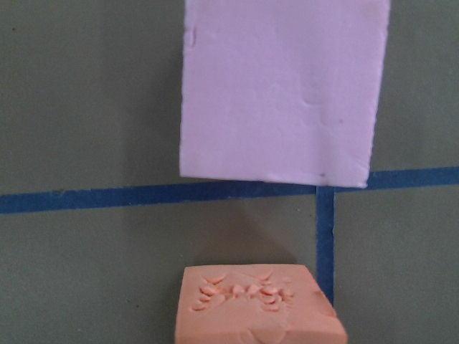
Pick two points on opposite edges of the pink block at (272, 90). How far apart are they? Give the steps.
Actual size ≈ 6.2 cm
Opposite edges: (182, 87), (378, 94)
Size in pixels = √((378 - 182)² + (94 - 87)²) = 196 px
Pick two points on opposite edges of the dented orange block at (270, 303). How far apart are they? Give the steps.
Actual size ≈ 6.0 cm
Opposite edges: (178, 303), (330, 303)
Size in pixels = 330 - 178 = 152 px
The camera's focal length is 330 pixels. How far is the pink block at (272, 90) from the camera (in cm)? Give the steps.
Distance from the camera = focal length × actual size / size in pixels = 330 × 6.2 / 196 = 10.4 cm
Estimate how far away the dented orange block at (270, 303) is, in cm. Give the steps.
Distance from the camera = focal length × actual size / size in pixels = 330 × 6.0 / 152 = 13.0 cm
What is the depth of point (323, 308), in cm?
12.9
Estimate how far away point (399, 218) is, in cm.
17.7
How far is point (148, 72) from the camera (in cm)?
15.6
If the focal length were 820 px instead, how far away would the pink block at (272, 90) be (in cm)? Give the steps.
Distance from the camera = focal length × actual size / size in pixels = 820 × 6.2 / 196 = 25.9 cm
